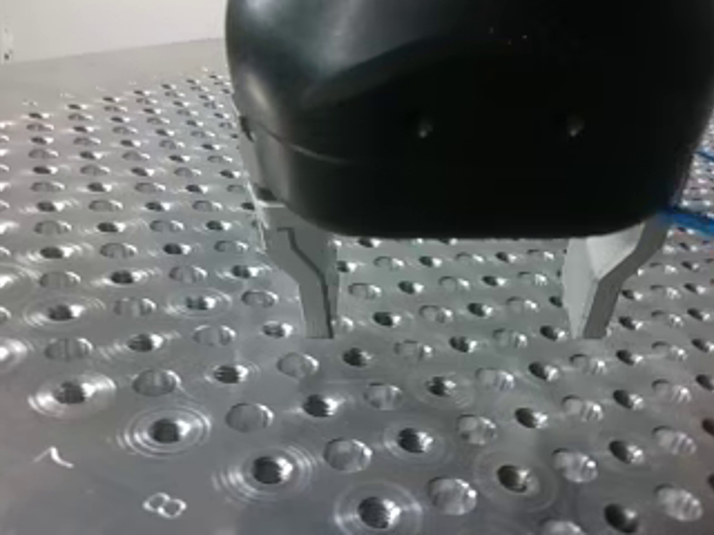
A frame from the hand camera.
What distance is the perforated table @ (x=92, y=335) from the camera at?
Roughly 0.144 metres.
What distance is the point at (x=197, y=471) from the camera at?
Roughly 0.114 metres.
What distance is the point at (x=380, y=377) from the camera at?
Roughly 0.146 metres.
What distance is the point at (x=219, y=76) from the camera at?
Roughly 0.366 metres.
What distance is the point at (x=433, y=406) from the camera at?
Roughly 0.139 metres.
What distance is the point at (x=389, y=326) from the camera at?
Roughly 0.165 metres.
